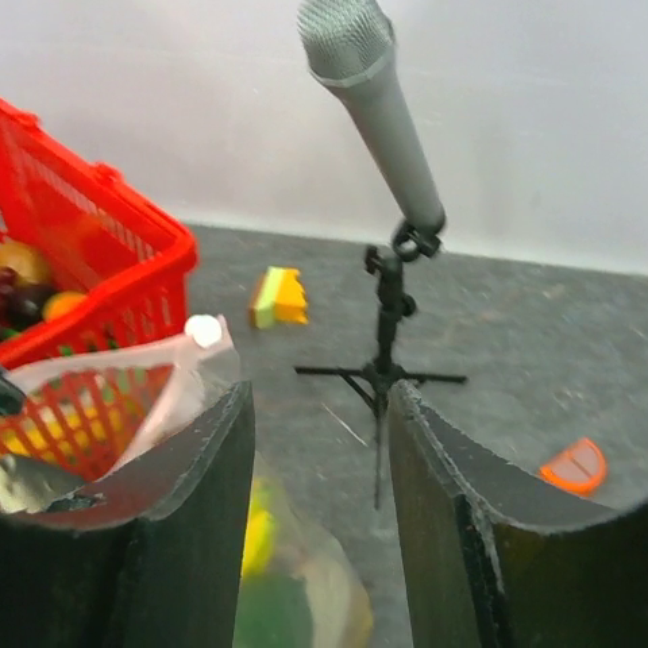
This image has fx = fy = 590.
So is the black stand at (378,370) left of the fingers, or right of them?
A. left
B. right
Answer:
B.
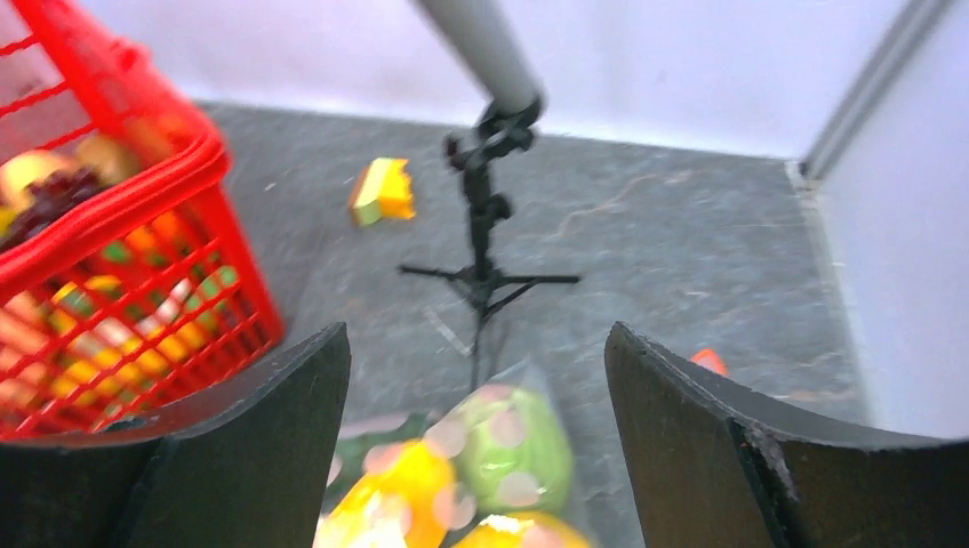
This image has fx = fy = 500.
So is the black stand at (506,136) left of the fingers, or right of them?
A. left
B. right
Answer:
B.
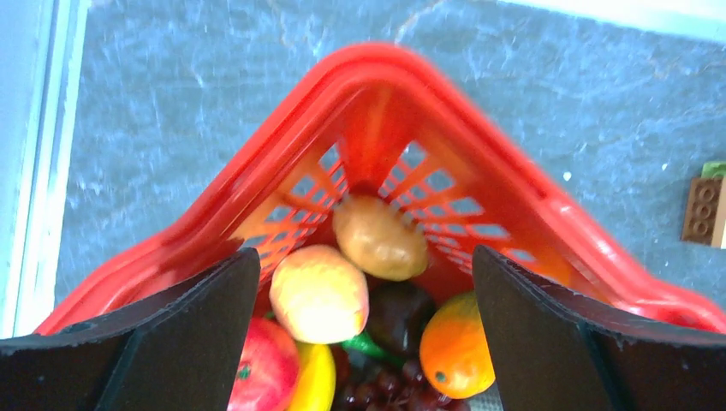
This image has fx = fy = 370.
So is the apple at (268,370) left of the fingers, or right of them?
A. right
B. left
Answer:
B.
